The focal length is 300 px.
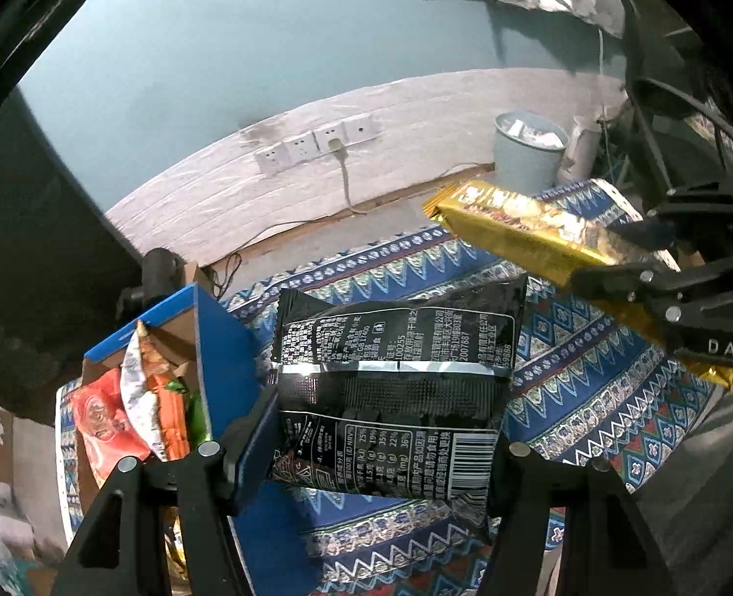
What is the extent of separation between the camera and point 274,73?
557 millimetres

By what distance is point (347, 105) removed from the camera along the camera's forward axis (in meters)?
0.69

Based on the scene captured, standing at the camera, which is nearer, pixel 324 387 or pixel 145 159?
pixel 324 387

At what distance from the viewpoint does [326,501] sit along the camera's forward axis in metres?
0.22

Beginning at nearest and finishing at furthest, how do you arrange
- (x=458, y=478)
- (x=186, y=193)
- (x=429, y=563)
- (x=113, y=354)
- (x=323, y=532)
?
1. (x=458, y=478)
2. (x=429, y=563)
3. (x=323, y=532)
4. (x=113, y=354)
5. (x=186, y=193)

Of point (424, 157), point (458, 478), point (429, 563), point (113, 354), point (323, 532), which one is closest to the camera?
point (458, 478)

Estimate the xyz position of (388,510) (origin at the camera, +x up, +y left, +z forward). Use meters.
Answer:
(-0.188, -0.020, 0.219)

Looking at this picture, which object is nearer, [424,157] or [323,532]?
[323,532]

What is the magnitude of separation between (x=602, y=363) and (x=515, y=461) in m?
0.31

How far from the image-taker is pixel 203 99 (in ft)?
1.77

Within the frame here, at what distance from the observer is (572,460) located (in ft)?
0.70

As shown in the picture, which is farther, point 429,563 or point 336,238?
point 336,238

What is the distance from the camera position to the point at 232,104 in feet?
1.91

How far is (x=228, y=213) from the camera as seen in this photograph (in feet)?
2.73

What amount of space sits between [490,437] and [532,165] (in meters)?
0.89

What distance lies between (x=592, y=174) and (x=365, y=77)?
968mm

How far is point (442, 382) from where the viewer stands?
0.246 ft

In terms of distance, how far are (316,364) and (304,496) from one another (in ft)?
0.70

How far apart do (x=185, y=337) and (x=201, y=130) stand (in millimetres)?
596

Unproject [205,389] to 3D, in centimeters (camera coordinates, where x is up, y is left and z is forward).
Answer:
(-7.0, 12.4, 20.0)

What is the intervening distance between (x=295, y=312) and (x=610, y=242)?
170 mm

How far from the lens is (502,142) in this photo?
730mm

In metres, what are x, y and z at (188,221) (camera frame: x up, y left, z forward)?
(0.241, 0.544, 0.789)
